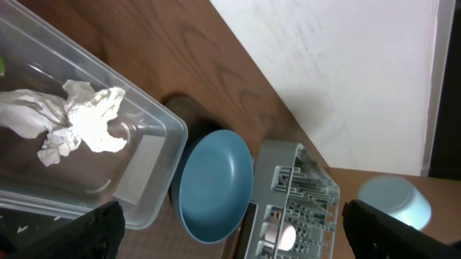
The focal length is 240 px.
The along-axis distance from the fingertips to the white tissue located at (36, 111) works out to 0.135 meters.
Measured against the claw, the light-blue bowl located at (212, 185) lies left.
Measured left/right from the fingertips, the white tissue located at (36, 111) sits 0.187 meters left.
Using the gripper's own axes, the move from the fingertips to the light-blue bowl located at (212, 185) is 0.041 meters left, 0.237 meters down and 0.304 meters forward.
